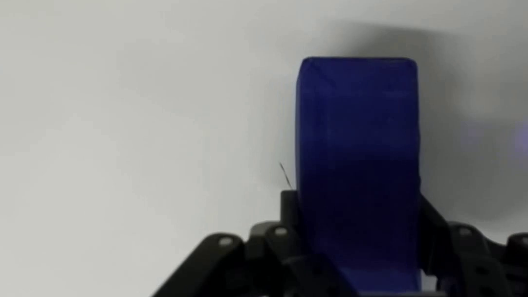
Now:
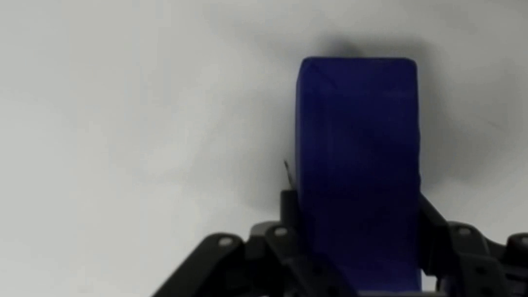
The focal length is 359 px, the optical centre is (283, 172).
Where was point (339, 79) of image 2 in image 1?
moved
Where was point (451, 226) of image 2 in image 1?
on the gripper
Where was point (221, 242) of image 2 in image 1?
on the gripper
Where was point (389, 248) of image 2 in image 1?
moved
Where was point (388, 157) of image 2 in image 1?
moved
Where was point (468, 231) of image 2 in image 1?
on the gripper
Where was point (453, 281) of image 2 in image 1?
on the gripper
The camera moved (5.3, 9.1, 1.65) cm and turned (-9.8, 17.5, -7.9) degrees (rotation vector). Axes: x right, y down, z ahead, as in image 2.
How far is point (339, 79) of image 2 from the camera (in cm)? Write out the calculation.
In image 1: it moved, so can't triangulate
Depth by eye ≈ 13.8 cm
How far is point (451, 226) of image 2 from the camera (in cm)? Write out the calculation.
In image 1: it moves with the camera, so can't triangulate
Depth by eye ≈ 12.8 cm
